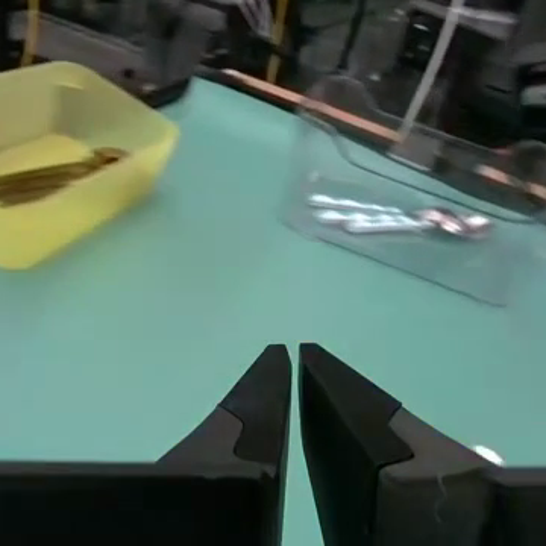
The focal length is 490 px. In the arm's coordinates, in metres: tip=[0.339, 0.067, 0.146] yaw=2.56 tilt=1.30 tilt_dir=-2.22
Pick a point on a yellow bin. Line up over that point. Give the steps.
Yellow bin: at (18, 120)
Where the gripper would land: below the picture
Gap right in the picture ≈ -0.183 m
Gap up in the picture ≈ 0.338 m
Picture right, in the arm's axes = (cos(yaw), sin(yaw)) = (cos(2.56), sin(2.56)) = (-0.836, 0.549)
Picture up, in the arm's axes = (-sin(yaw), cos(yaw)) = (-0.549, -0.836)
Move = gap right × picture right + gap up × picture up = -0.183 × (-0.836, 0.549) + 0.338 × (-0.549, -0.836) = (-0.033, -0.383) m
Goal = tip + move = (0.339, 0.067) + (-0.033, -0.383) = (0.306, -0.316) m
Length of the move = √((-0.033)² + (-0.383)²) = 0.384 m
Already lined up (within 0.02 m)? 0.384 ≥ 0.02, so no
